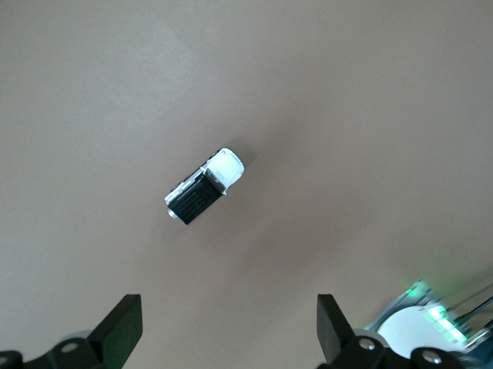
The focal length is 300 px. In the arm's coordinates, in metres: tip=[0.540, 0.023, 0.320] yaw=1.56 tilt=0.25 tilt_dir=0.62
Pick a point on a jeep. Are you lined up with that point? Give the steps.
Jeep: pixel (205, 187)
Going straight down, the gripper lands at: (211, 175)
Offset right in the image ~ -0.011 m
Offset up in the image ~ -0.015 m
Image right, in the arm's axes = (cos(yaw), sin(yaw)) = (cos(1.56), sin(1.56)) = (0.011, 1.000)
Image up, in the arm's axes = (-sin(yaw), cos(yaw)) = (-1.000, 0.011)
Move = offset right * image right + offset up * image up = -0.011 * (0.011, 1.000) + (-0.015) * (-1.000, 0.011) = (0.015, -0.011) m
Goal = tip + move = (0.540, 0.023) + (0.015, -0.011) = (0.555, 0.012) m
Length of the move = sqrt(0.015**2 + (-0.011)**2) = 0.019 m
Lined up (within 0.02 m)? 0.019 < 0.02, so yes
